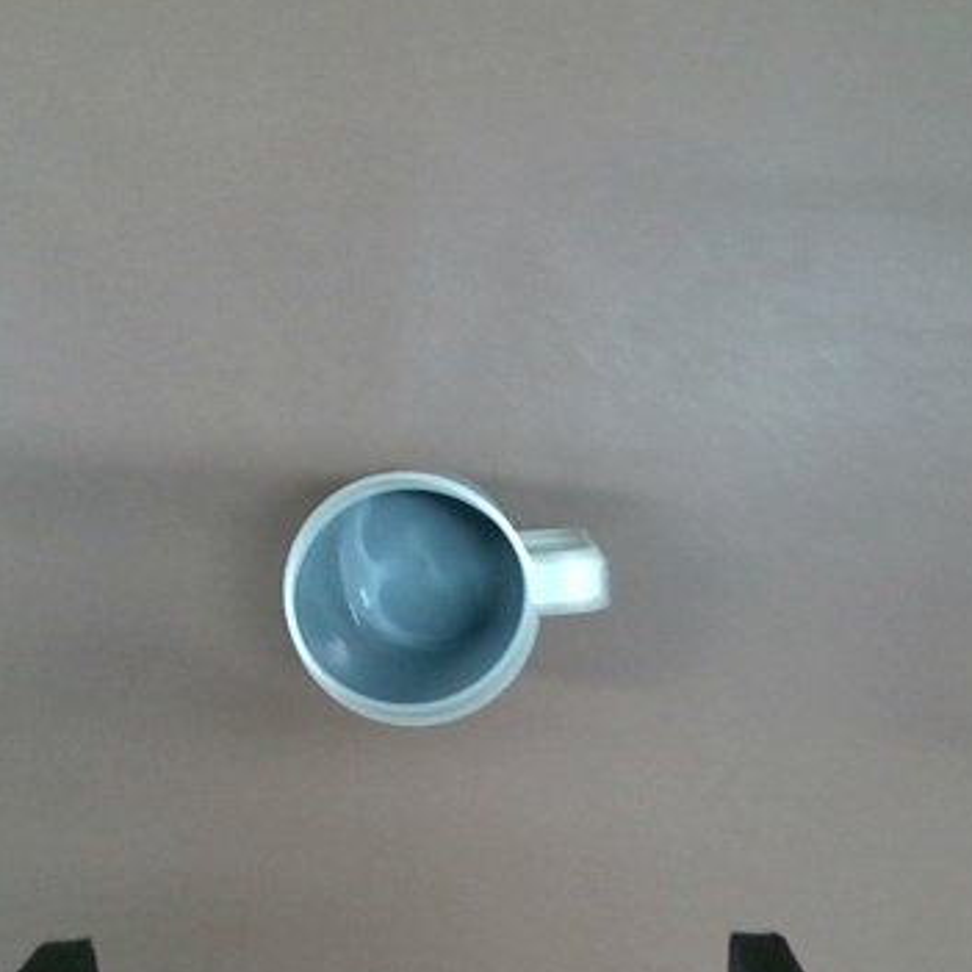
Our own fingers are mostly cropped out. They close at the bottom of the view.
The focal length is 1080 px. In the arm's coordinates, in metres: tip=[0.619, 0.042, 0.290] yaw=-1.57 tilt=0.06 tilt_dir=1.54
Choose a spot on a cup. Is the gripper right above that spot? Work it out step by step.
Cup: at (411, 602)
Where the gripper would land: (478, 686)
Gap right in the picture ≈ -0.032 m
Gap up in the picture ≈ 0.014 m
Picture right, in the arm's axes = (cos(yaw), sin(yaw)) = (cos(-1.57), sin(-1.57)) = (0.001, -1.000)
Picture up, in the arm's axes = (-sin(yaw), cos(yaw)) = (1.000, 0.001)
Move = gap right · picture right + gap up · picture up = -0.032 · (0.001, -1.000) + 0.014 · (1.000, 0.001) = (0.014, 0.032) m
Goal = tip + move = (0.619, 0.042) + (0.014, 0.032) = (0.633, 0.074) m
Length of the move = √(0.014² + 0.032²) = 0.035 m
Lined up (within 0.02 m)? 0.035 ≥ 0.02, so no
